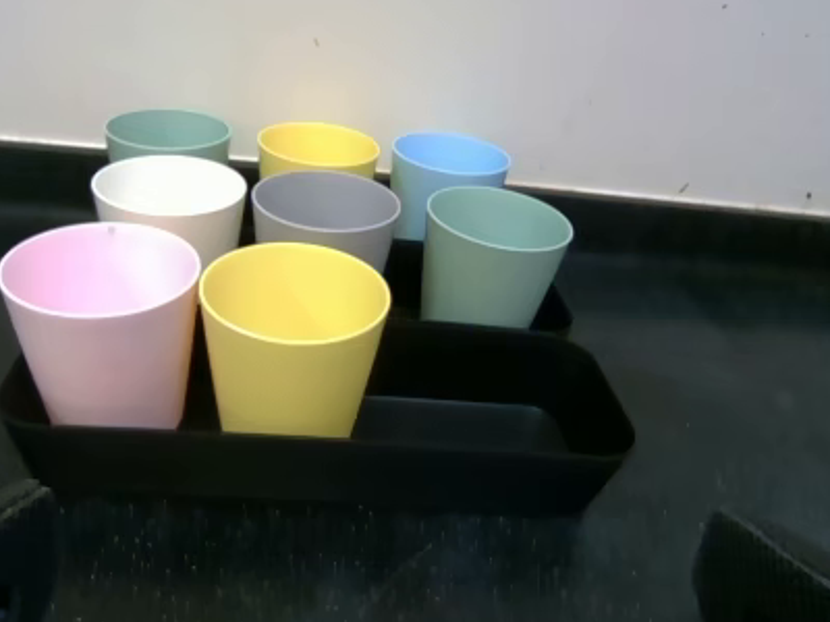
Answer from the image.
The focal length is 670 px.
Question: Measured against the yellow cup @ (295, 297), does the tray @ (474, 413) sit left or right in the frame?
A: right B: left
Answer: A: right

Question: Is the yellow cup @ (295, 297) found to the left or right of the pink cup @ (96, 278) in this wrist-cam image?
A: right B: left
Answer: A: right

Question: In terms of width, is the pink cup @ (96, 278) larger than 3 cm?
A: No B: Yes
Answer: B: Yes

